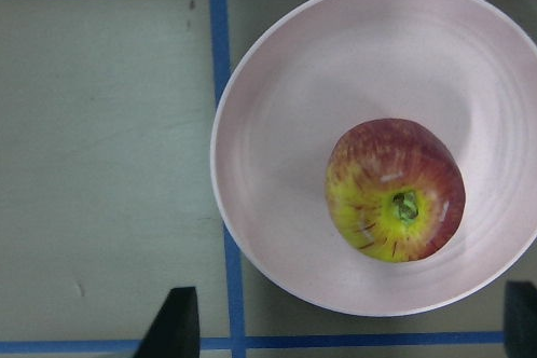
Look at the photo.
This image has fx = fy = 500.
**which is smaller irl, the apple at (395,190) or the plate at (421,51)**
the apple

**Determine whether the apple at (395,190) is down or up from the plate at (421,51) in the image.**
down

